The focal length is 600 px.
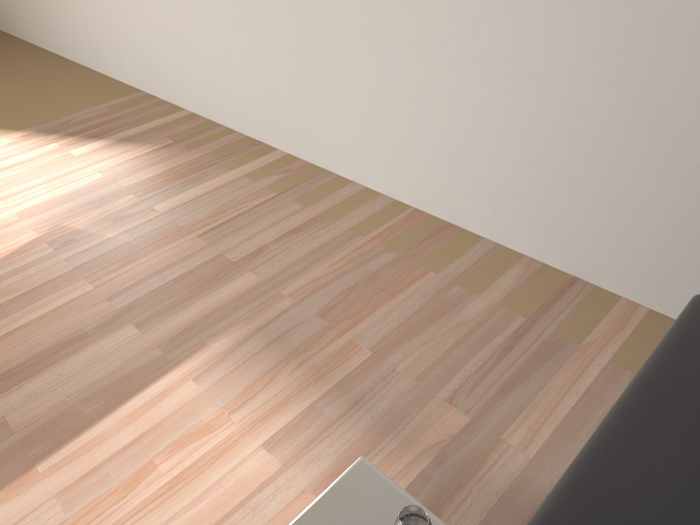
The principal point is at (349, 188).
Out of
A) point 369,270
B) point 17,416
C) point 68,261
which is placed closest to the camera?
point 17,416

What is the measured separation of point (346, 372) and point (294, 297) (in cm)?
38

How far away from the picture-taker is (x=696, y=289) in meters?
1.71

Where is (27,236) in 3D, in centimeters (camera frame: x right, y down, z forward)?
(-130, 19, 242)

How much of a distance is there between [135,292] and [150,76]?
6.52ft

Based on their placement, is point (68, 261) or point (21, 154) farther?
point (21, 154)

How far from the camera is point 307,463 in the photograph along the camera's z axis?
1452mm

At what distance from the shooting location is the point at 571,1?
1644mm

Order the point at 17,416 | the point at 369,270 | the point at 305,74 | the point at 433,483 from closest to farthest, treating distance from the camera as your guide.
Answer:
the point at 433,483, the point at 17,416, the point at 369,270, the point at 305,74

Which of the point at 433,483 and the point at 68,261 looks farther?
the point at 68,261

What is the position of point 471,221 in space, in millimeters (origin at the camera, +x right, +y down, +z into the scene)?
(451, 123, 2239)

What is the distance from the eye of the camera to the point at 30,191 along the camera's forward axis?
275 cm

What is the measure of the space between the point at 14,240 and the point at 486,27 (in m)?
1.97

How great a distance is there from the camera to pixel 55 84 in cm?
406

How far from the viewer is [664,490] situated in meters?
0.67

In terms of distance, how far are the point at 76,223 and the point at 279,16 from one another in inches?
47.6

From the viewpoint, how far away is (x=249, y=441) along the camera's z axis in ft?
4.98

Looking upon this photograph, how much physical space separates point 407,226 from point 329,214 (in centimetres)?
33

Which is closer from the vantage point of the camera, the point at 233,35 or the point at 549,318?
the point at 549,318

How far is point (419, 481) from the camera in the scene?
1.40 m

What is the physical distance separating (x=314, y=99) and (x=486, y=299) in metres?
1.17

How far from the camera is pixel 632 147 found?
1.68m

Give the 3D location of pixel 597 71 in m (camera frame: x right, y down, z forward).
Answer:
(0.69, -0.32, 1.67)
